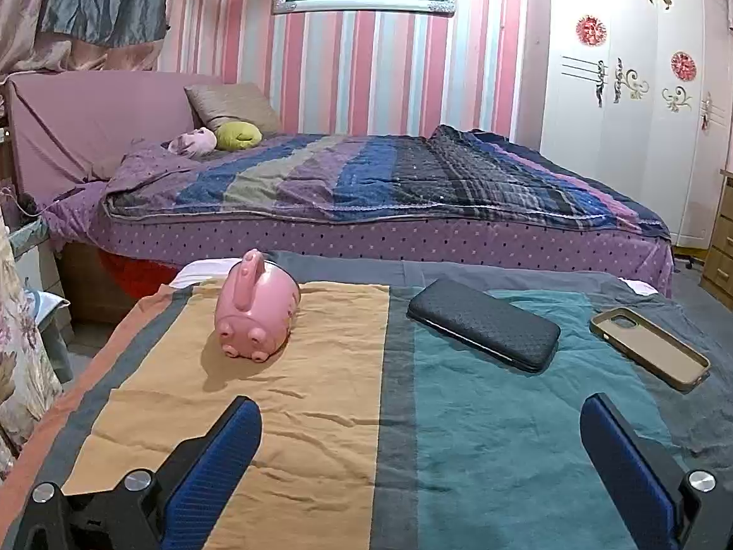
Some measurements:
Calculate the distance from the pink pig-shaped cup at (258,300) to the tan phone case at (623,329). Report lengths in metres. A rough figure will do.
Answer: Estimated: 0.39 m.
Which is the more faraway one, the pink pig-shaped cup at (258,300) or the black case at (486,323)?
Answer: That's the black case.
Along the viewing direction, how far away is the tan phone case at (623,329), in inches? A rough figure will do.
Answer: Looks like 16 in.
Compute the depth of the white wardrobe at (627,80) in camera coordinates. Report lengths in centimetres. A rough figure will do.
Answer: I'd estimate 194 cm.
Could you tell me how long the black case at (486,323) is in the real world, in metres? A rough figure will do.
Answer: 0.15 m end to end.
